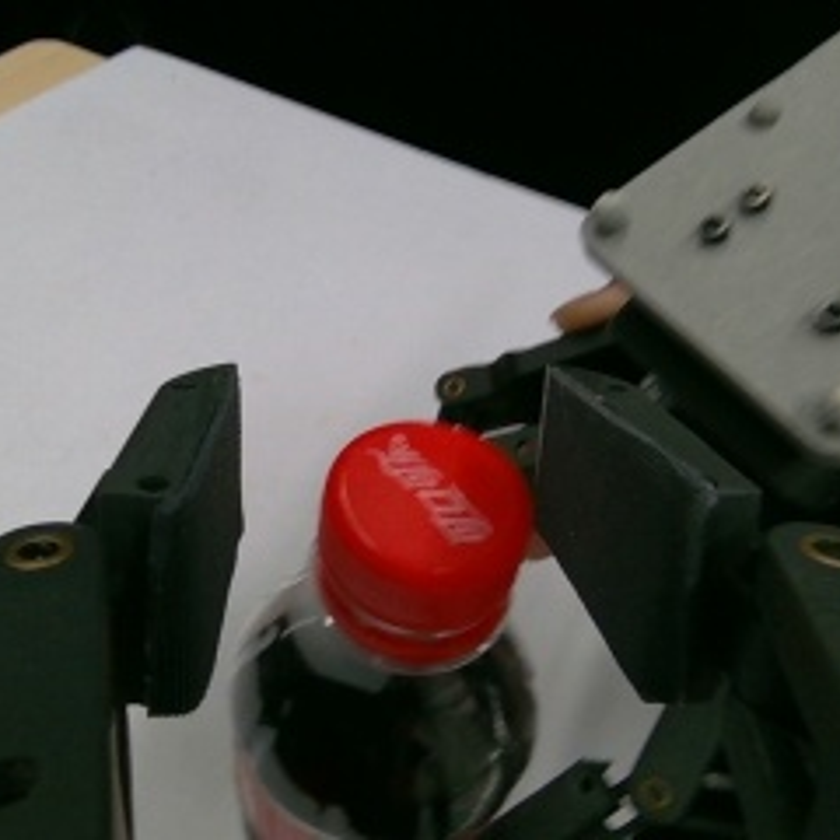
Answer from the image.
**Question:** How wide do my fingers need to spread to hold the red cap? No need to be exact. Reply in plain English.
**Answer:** Probably around 3 centimeters.

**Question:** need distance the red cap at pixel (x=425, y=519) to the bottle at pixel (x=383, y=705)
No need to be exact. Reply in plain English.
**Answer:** My estimate is 4 centimeters.

